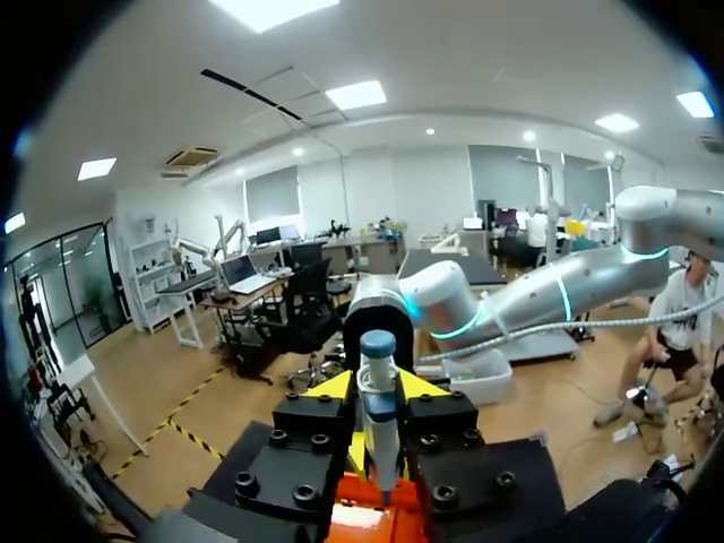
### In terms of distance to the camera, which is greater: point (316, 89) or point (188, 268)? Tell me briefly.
Looks like point (188, 268).

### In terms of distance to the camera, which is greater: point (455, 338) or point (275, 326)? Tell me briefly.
Looks like point (275, 326).

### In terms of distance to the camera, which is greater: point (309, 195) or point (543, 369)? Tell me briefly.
Looks like point (309, 195).

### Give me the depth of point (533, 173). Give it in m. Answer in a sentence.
Point (533, 173) sits about 3.93 m away.

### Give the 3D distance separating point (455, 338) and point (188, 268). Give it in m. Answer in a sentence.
It comes to 5.08 m.

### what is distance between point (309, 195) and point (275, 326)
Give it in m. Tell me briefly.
Roughly 4.30 m in a straight line.

